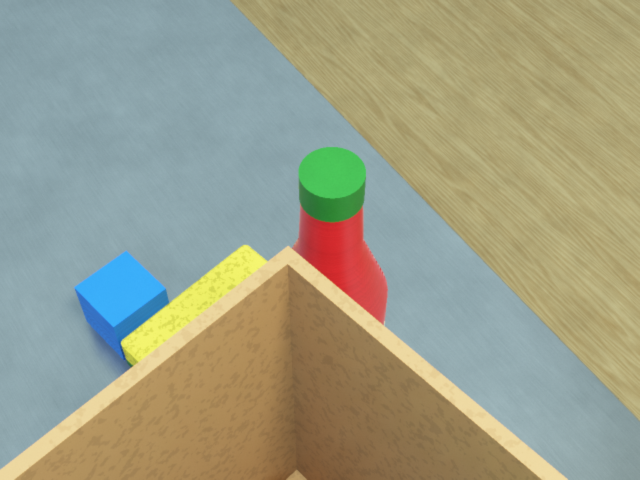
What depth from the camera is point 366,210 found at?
0.70m

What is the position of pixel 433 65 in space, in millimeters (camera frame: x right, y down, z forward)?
(254, -391, 2139)

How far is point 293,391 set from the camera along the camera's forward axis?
0.50 m

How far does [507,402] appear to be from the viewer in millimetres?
610

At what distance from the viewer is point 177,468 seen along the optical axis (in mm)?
449

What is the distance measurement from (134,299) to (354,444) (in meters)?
0.20

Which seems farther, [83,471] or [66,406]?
[66,406]

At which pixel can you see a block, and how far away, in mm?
(120,299), 607 mm

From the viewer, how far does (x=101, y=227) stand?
693 millimetres

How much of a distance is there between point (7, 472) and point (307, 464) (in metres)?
0.24

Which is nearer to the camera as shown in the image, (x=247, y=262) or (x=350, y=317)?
(x=350, y=317)

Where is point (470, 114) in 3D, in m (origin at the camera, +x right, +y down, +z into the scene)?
(0.323, -0.269, 2.048)

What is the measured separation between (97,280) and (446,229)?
0.821ft

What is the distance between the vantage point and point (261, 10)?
2.25 metres

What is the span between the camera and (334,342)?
418mm

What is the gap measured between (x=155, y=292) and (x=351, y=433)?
0.20 metres

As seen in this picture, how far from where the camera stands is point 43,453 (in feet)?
1.16
